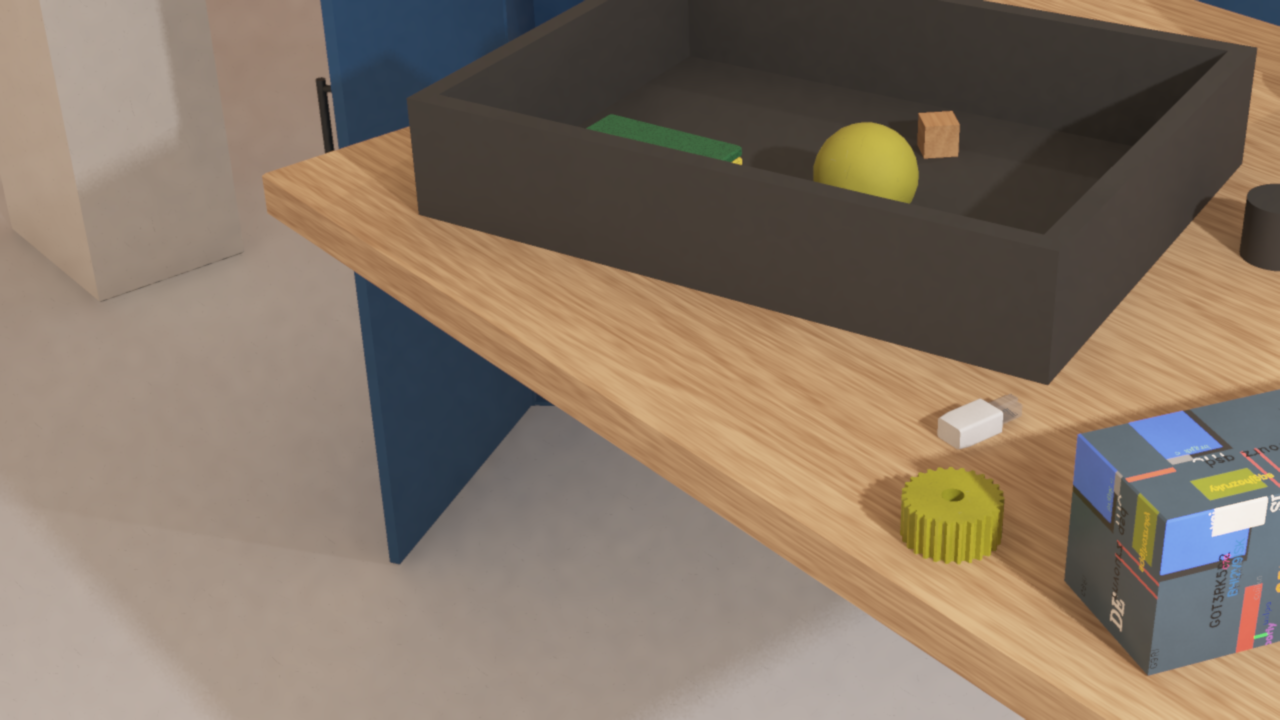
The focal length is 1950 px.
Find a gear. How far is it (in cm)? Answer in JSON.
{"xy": [952, 515], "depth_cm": 84.0}
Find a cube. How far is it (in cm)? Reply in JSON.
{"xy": [938, 134], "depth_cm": 119.3}
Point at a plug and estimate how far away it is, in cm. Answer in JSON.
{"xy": [977, 421], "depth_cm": 92.1}
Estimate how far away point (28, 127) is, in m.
2.977
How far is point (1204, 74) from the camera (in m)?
1.158
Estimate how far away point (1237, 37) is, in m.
1.362
